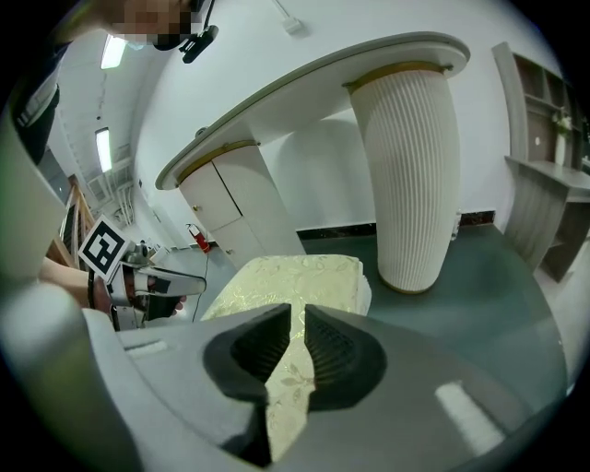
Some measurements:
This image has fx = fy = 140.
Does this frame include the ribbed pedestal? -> Yes
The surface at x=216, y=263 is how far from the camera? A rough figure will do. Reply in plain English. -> 152 cm, roughly.
